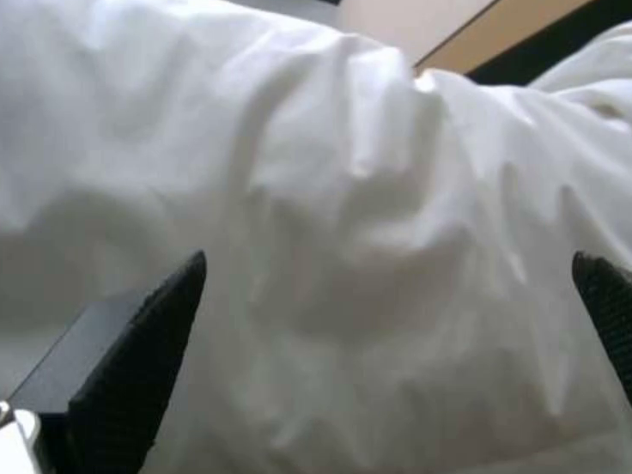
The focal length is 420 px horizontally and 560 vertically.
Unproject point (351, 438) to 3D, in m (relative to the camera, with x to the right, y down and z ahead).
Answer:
(0.020, 0.083, 0.226)

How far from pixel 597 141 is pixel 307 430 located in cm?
25.2

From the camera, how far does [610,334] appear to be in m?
0.096

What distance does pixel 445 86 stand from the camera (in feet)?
0.900

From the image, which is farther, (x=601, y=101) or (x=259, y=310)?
(x=601, y=101)

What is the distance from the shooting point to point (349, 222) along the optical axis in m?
0.226

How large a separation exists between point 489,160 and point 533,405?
0.387ft

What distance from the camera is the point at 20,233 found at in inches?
7.85

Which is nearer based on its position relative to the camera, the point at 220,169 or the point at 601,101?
the point at 220,169

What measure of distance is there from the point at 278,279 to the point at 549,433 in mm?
184

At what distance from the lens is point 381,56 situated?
0.271 metres

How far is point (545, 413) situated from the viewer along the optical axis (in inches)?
9.57

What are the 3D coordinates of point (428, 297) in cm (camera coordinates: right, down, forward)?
(6.5, 2.6, 23.3)

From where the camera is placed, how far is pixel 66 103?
0.694 ft

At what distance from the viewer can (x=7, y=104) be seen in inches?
8.14

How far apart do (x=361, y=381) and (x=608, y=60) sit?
28.5cm

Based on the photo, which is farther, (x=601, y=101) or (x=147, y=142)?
(x=601, y=101)

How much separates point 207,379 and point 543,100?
27.3 cm

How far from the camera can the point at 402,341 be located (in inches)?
9.05

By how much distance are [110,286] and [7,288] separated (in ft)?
0.139

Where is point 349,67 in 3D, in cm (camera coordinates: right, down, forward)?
(2.1, -7.9, 26.0)
